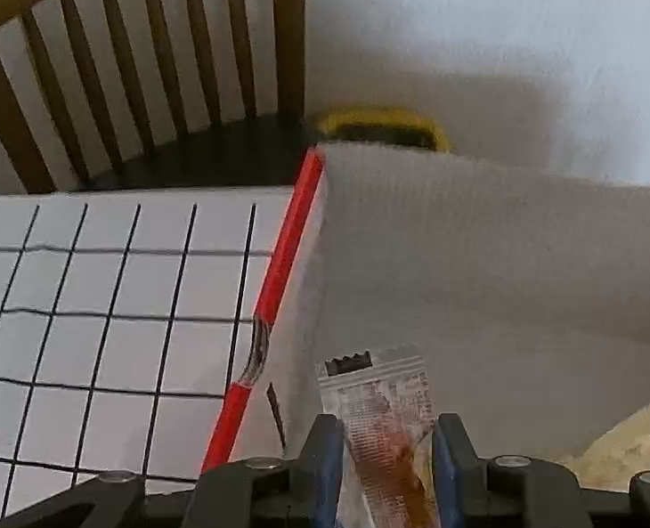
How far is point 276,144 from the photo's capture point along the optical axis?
3.071ft

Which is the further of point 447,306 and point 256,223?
point 256,223

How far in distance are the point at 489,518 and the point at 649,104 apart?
1.24 m

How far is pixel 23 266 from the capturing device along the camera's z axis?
1.288 feet

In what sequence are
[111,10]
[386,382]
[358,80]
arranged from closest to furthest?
[386,382] → [111,10] → [358,80]

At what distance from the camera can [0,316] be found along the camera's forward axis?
14.63 inches

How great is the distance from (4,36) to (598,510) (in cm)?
79.9

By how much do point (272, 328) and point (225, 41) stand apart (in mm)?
720

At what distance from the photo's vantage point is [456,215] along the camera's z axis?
1.007 ft

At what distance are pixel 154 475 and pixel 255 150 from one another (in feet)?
2.20

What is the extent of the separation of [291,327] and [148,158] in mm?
712

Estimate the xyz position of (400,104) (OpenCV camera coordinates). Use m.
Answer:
(0.130, -0.281, 1.149)

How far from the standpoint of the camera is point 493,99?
1139 millimetres

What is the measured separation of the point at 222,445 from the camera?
0.702ft

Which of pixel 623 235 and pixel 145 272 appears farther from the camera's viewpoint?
pixel 145 272

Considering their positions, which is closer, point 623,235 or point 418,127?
point 623,235

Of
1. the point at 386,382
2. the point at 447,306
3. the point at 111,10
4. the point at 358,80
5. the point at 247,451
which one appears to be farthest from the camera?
the point at 358,80

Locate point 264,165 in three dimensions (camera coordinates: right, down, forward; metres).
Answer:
(-0.084, -0.136, 0.912)

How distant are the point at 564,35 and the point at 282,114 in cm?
49.4

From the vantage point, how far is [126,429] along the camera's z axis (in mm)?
328

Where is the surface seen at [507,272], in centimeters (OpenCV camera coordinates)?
(9.2, 0.4, 32.8)

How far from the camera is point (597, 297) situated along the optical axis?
0.33 m

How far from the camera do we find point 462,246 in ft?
1.05
